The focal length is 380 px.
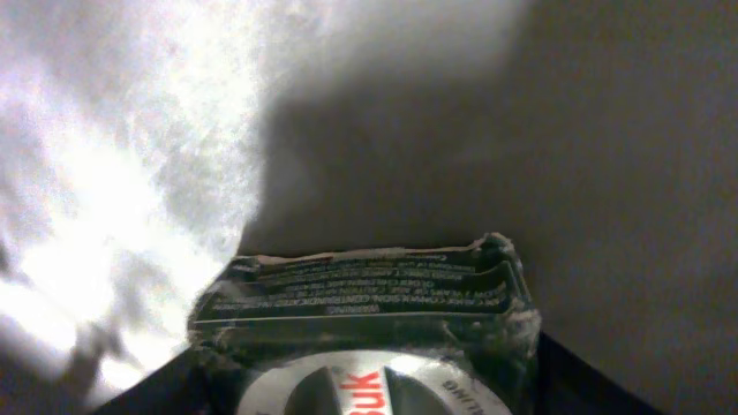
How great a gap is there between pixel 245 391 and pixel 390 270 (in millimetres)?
35

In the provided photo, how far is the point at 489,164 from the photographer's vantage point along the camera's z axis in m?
0.07

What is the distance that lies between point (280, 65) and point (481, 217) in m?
0.05

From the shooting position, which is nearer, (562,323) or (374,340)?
(374,340)

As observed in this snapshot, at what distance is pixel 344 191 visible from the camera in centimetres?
7.6

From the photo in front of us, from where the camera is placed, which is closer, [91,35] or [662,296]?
[91,35]

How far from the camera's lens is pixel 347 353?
0.207 feet

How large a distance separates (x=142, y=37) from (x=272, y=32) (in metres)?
0.02

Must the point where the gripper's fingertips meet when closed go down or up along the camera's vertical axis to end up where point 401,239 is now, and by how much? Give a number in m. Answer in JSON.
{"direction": "up", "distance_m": 0.027}

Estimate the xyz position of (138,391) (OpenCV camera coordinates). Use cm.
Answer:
(-4.0, 3.1, 6.3)

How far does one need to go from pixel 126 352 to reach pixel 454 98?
0.361 ft

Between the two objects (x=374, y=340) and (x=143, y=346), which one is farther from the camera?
(x=143, y=346)

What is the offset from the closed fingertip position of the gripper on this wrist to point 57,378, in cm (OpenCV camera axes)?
(-9.4, 1.8, 1.7)

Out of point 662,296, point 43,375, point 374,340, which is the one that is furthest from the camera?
point 43,375

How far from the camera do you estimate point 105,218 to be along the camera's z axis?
0.08 meters

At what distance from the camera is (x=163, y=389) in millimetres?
64

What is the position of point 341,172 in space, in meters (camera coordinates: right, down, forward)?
(-0.006, -0.007, 0.074)

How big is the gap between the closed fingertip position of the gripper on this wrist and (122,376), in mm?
76

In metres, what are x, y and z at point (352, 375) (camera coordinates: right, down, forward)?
(-0.003, 0.029, 0.065)

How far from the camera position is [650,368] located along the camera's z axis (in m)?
0.10

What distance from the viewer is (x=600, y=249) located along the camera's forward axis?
0.261ft

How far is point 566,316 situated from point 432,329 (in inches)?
1.78

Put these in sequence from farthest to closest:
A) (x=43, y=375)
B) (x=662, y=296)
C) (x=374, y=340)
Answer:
(x=43, y=375) → (x=662, y=296) → (x=374, y=340)

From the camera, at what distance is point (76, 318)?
0.10 m

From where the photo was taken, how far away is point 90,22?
0.06 meters

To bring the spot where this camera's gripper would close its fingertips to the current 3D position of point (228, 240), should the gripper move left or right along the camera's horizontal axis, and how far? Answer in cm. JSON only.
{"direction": "left", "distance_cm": 3.1}

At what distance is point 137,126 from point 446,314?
0.07 meters
